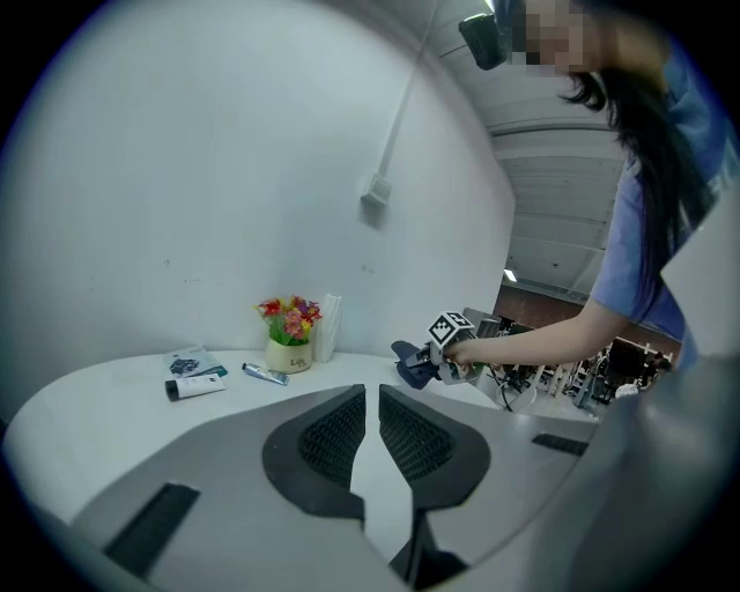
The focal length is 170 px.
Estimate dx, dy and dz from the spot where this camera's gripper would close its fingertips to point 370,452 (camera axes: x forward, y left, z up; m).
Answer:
(0.146, 0.009, -0.225)

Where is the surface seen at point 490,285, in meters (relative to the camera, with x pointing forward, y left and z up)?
(1.520, -1.177, 0.138)

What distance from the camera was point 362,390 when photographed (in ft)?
0.322

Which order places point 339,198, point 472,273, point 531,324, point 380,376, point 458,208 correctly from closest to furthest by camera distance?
point 339,198 → point 380,376 → point 458,208 → point 472,273 → point 531,324

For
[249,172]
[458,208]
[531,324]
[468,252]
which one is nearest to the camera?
[249,172]

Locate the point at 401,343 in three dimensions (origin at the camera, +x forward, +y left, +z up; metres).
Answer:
(0.531, -0.096, -0.141)

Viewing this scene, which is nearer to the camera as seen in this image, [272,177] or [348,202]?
[272,177]

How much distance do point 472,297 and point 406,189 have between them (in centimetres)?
103.2

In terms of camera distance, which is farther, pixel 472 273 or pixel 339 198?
pixel 472 273

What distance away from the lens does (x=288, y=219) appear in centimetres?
42.4

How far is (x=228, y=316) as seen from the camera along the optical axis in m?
0.389

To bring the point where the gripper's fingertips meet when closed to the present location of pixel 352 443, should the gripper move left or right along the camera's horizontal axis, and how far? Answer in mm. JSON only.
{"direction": "left", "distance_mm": 19}

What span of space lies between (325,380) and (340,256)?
37.5 cm

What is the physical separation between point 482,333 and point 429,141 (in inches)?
55.62

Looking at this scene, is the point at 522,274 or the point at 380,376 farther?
the point at 522,274

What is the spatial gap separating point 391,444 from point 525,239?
12.435 ft

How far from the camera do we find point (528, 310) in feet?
13.493

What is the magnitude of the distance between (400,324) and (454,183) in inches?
32.68

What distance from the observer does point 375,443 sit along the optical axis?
0.916 feet

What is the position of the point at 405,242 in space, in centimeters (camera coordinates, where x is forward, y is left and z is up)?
(69.7, -14.2, 23.6)

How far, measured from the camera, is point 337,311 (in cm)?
49.5

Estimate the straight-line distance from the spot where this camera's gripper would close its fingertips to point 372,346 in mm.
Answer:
643

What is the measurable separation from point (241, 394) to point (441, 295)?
3.240 feet

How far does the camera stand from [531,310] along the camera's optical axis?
159.90 inches

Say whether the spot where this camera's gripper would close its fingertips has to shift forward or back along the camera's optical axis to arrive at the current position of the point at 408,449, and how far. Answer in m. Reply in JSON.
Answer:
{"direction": "back", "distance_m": 0.036}

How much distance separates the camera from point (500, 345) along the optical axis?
0.300 meters

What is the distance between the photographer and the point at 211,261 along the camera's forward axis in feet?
1.102
